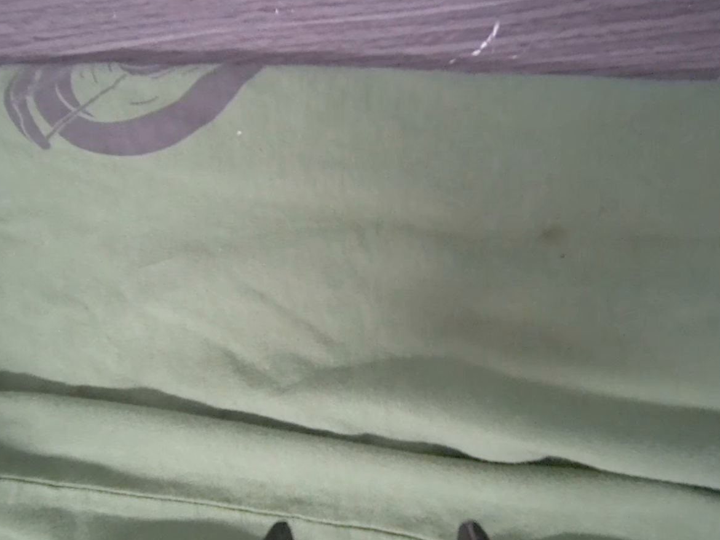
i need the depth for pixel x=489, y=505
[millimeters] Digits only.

148

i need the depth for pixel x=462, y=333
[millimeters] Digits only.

145

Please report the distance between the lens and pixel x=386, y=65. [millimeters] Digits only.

146

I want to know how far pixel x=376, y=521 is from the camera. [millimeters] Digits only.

157

